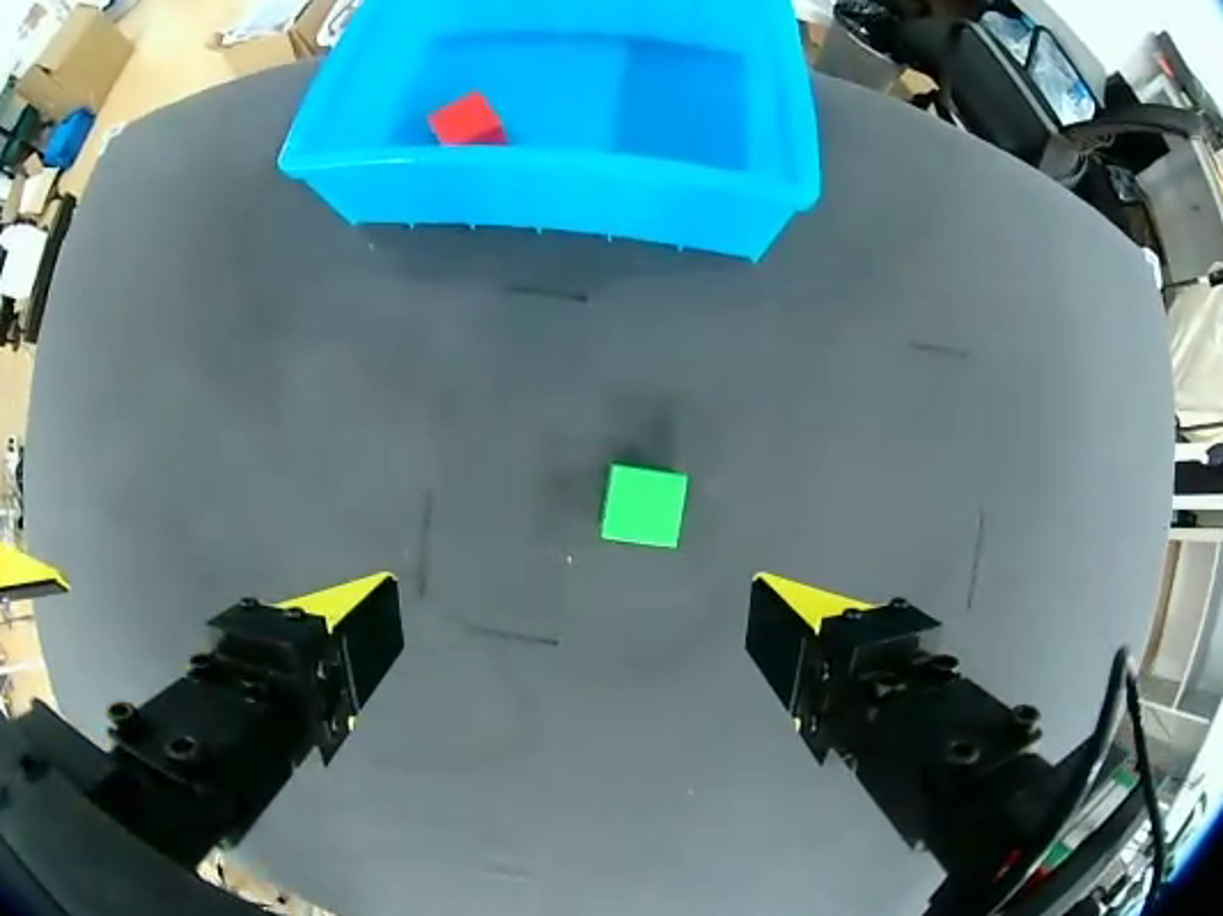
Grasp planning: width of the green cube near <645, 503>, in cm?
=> 3.0 centimetres.
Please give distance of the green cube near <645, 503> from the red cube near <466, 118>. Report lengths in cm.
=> 19.5 centimetres.
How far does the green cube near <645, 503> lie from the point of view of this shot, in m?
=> 0.180 metres.
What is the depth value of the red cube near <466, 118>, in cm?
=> 19.8 centimetres.
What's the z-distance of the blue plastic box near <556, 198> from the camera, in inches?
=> 7.4 inches.
